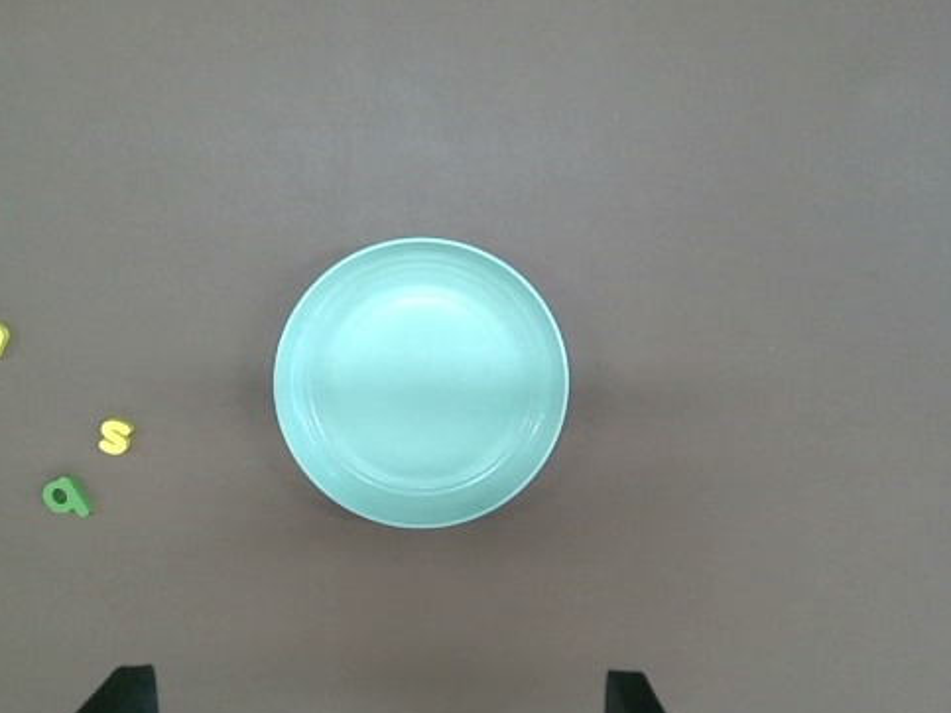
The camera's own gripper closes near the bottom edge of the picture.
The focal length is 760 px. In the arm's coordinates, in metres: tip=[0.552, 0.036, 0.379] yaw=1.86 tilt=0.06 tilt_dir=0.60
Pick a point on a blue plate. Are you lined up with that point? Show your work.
Blue plate: at (420, 371)
Spot straight below the gripper: (409, 405)
Error right in the image ~ 0.008 m
Error up in the image ~ 0.024 m
Image right, in the arm's axes = (cos(yaw), sin(yaw)) = (cos(1.86), sin(1.86)) = (-0.285, 0.958)
Image up, in the arm's axes = (-sin(yaw), cos(yaw)) = (-0.958, -0.285)
Move = error right * image right + error up * image up = 0.008 * (-0.285, 0.958) + 0.024 * (-0.958, -0.285) = (-0.025, 0.001) m
Goal = tip + move = (0.552, 0.036) + (-0.025, 0.001) = (0.527, 0.037) m
Length of the move = sqrt((-0.025)**2 + 0.001**2) = 0.025 m
Lined up (within 0.02 m)? 0.025 >= 0.02, so no
